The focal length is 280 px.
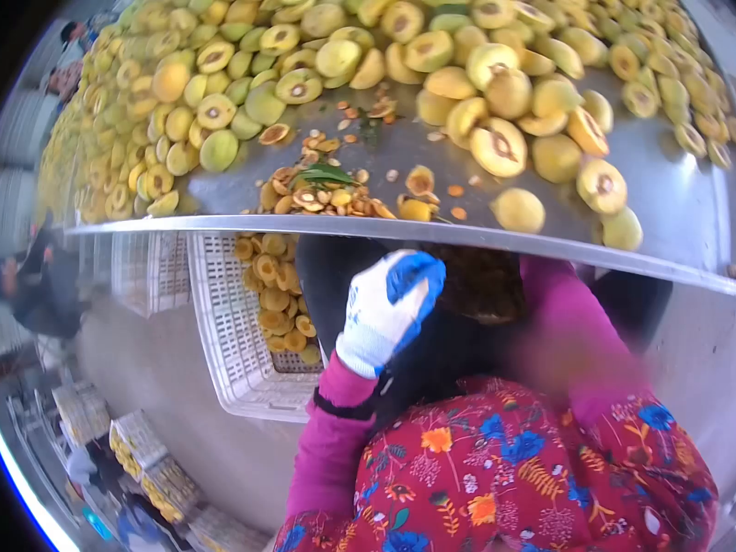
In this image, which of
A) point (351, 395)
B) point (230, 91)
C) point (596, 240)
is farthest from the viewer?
point (230, 91)

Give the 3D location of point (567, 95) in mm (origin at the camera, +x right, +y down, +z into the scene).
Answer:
(232, -223, 225)

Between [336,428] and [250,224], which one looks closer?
[336,428]

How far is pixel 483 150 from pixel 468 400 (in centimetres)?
27.7

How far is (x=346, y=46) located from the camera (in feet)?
0.96

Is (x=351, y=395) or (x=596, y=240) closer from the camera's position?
(x=351, y=395)

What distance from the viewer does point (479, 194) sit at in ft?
1.05

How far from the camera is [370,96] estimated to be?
0.36 m

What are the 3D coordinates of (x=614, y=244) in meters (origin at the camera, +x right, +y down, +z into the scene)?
(0.309, -0.043, 0.256)

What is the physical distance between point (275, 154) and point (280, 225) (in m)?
0.15

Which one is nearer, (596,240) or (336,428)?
(336,428)

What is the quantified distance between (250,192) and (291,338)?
20.69 inches

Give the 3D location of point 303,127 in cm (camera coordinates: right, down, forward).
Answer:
(-10.4, -22.9, 38.9)

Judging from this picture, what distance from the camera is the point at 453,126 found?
0.29 metres

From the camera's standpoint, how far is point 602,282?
0.39 m

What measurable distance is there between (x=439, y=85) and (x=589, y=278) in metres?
0.41

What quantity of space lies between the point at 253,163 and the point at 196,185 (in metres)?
0.14

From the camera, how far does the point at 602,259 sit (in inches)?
9.71

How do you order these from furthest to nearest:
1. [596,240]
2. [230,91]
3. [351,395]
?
[230,91] > [596,240] > [351,395]

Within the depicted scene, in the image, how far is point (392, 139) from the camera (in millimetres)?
347

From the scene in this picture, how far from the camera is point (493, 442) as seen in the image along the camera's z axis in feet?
0.66

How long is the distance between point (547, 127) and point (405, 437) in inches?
15.07

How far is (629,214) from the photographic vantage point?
24.0 centimetres
